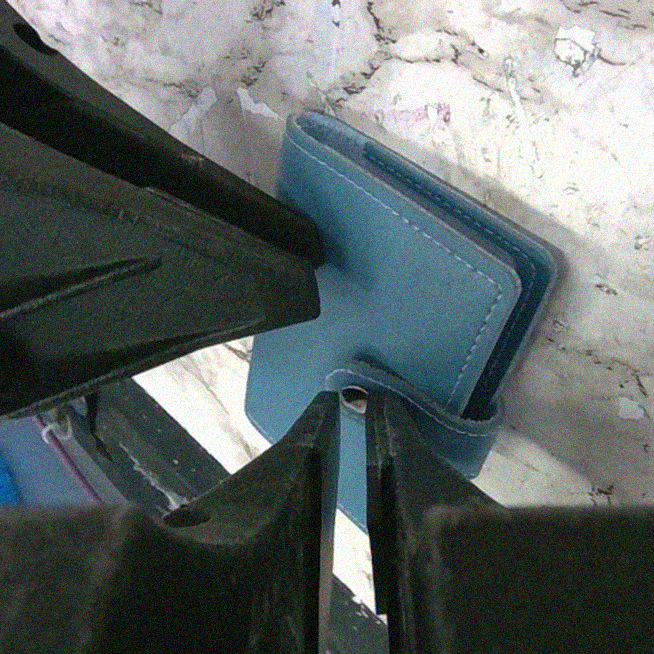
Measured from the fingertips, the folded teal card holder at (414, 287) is 0.035 m away.
